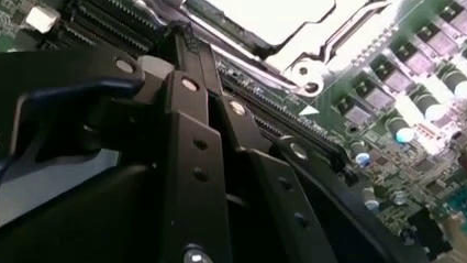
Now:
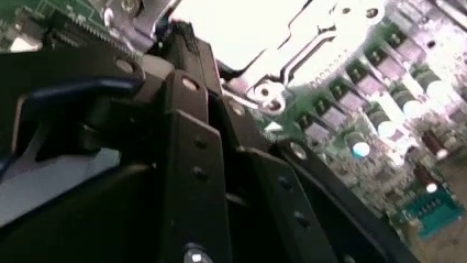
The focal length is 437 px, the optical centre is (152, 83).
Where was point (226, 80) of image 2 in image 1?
[262, 58]
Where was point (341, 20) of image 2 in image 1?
out of view
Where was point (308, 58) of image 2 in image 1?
[352, 33]
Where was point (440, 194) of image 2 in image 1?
out of view
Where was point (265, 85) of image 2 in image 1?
[303, 63]
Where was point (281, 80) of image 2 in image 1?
[321, 58]
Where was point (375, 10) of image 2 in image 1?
out of view
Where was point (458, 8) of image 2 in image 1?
out of view
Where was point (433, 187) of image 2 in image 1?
out of view
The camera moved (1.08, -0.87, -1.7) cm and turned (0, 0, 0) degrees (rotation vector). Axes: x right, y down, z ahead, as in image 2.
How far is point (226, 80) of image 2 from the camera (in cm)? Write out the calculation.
Same point in image 1: (262, 58)
Lens distortion: small
Corrected for the turn = (262, 58) rotated by (0, 0, 0) degrees = (262, 58)
Shift in x = 262 - 226 = 36 px
Pixels from centre = 262 - 152 = 110 px
Depth = (focal length * move right - pixels from centre * move ahead) / shift = (437 * 1.08 - 110 * (-1.7)) / 36 = (471.96 - (-187)) / 36 = 658.96 / 36 = 18.3 cm
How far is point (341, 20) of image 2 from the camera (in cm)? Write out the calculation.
Same point in image 1: out of view, so can't triangulate
Depth: about 17.1 cm
